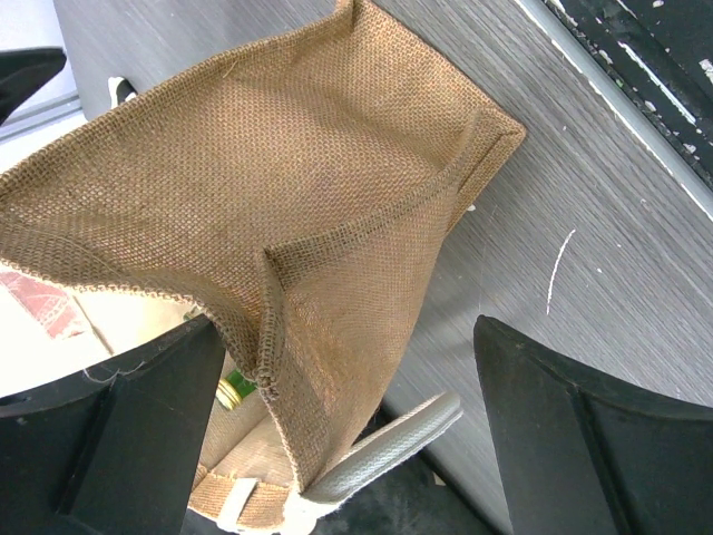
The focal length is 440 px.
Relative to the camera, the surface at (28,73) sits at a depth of 0.224 meters.
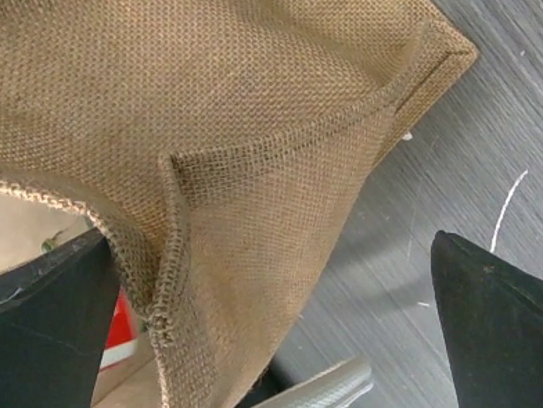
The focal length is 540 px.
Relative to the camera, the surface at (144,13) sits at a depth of 0.219 meters.
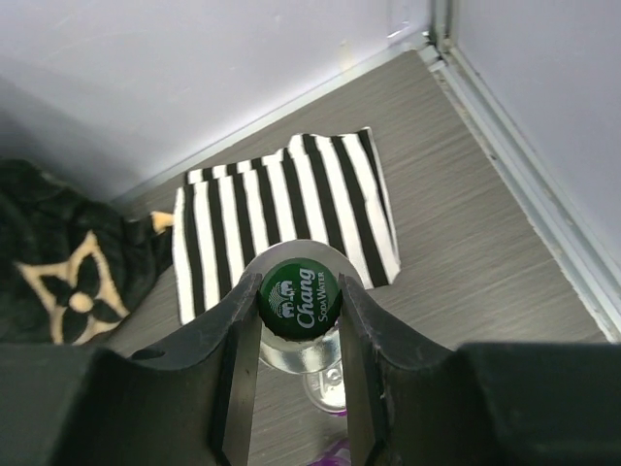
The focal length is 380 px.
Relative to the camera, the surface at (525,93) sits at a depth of 0.394 meters.
